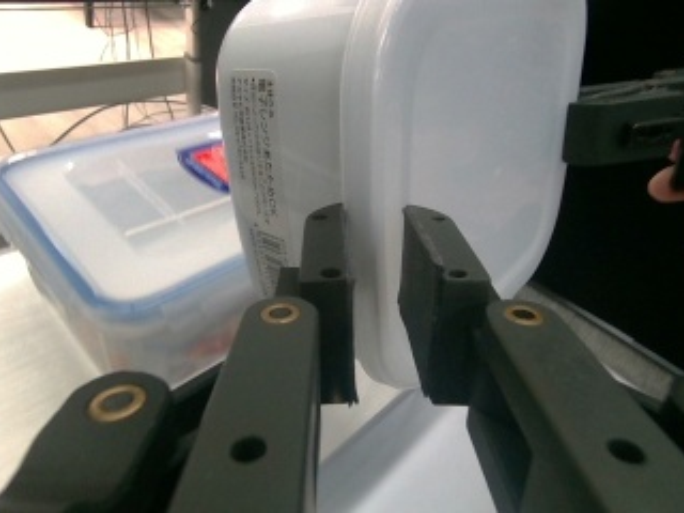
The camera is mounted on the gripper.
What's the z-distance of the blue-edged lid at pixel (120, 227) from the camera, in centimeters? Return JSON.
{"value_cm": 19.1}

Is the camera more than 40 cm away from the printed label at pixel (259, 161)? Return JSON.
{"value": false}

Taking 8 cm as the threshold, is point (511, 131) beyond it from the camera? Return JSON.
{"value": true}

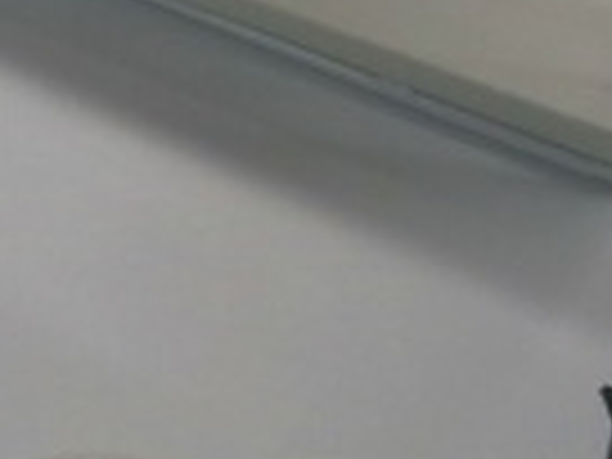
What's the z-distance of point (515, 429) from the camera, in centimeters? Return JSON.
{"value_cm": 21.0}

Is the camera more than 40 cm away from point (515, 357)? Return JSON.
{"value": false}

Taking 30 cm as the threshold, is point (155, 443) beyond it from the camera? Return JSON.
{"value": false}

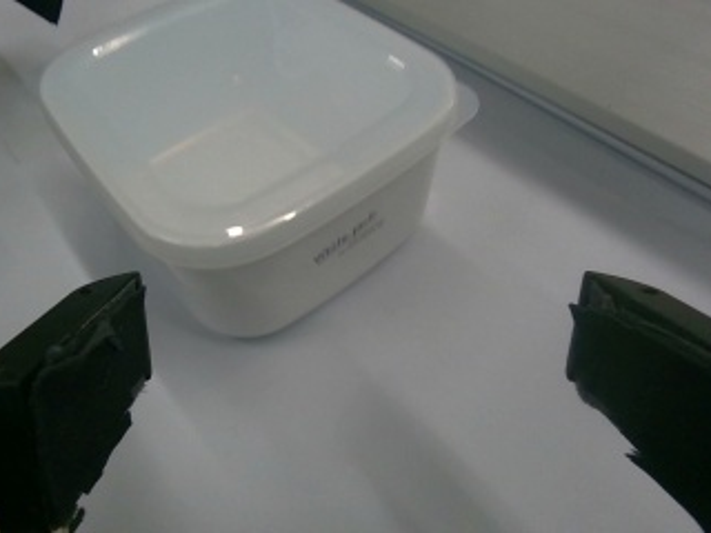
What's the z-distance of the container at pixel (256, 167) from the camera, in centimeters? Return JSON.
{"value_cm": 15.3}

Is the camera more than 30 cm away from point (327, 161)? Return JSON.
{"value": false}

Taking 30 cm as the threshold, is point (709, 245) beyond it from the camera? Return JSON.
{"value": false}

